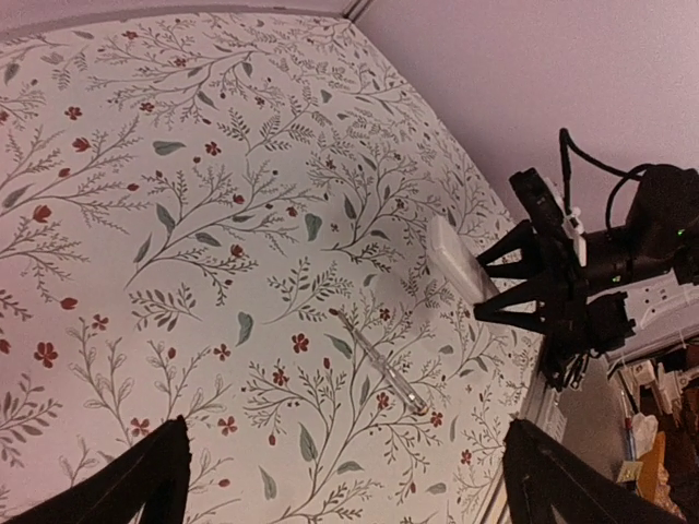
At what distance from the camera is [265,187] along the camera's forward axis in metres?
0.35

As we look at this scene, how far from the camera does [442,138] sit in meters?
0.65

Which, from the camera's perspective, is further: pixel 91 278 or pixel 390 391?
pixel 390 391

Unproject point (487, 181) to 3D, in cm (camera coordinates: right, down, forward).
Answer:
(29.4, -15.6, 72.5)

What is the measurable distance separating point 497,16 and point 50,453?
0.86m

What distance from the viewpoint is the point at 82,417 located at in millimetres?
181

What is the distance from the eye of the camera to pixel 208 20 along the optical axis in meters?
0.42

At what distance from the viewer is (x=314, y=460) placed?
26.1 centimetres

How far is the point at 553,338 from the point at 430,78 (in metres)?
0.56

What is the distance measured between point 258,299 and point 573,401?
1.894 ft

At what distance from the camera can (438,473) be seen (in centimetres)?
32.1

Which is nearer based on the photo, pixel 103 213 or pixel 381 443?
pixel 103 213

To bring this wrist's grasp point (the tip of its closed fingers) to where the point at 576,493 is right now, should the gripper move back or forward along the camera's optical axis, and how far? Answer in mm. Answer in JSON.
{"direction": "back", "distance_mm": 38}

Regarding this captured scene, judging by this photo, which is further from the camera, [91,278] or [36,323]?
[91,278]

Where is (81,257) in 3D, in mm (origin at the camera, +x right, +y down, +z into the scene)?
(-190, 0, 222)

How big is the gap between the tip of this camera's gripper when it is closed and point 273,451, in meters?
0.19

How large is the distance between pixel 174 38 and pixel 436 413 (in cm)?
52.1

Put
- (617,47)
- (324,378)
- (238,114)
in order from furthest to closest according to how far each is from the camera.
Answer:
(617,47)
(238,114)
(324,378)

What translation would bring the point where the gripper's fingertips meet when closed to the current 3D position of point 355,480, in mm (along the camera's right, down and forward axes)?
(8, 134, 177)

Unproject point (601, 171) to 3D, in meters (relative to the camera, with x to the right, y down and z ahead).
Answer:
(0.487, -0.162, 0.584)

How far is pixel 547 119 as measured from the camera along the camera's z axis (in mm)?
609

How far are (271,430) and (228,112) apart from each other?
313 millimetres

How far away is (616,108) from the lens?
0.52m

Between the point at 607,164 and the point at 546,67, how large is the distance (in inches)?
8.50

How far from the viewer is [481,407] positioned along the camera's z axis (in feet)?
1.30

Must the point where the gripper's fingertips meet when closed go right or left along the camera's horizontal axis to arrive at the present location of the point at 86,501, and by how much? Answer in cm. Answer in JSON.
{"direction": "left", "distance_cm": 5.1}

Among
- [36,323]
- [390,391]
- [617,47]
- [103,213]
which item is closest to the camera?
[36,323]
